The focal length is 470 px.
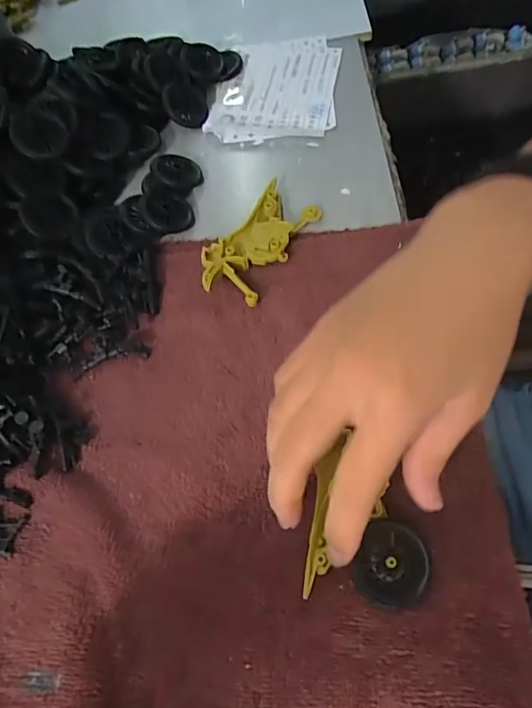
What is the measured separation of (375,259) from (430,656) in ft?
0.723

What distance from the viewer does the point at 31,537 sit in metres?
0.261

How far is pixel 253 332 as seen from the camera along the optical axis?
0.296 m

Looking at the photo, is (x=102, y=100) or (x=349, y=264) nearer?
(x=349, y=264)

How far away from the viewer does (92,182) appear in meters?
0.360

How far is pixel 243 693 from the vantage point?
0.211 metres

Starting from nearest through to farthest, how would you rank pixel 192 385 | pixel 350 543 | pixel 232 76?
pixel 350 543, pixel 192 385, pixel 232 76

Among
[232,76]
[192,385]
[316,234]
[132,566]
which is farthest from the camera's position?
[232,76]

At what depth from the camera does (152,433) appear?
0.275 metres

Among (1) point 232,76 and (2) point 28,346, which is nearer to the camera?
(2) point 28,346

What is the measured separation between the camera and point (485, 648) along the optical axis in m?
0.200

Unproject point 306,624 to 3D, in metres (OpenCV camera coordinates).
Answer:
(0.019, 0.127, 0.219)

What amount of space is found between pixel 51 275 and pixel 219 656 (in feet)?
0.803

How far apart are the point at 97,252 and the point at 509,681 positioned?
1.098 feet

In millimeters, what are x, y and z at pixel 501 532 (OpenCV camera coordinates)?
(114, 86, 218)

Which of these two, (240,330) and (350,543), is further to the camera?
(240,330)

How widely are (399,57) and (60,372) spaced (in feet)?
3.317

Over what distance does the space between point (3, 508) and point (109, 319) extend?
124 millimetres

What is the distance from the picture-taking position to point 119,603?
0.751 ft

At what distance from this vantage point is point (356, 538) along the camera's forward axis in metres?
0.186

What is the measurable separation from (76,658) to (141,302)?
0.650ft

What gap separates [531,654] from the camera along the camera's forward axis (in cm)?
19.6

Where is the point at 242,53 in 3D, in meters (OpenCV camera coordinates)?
(-0.022, -0.285, 0.439)
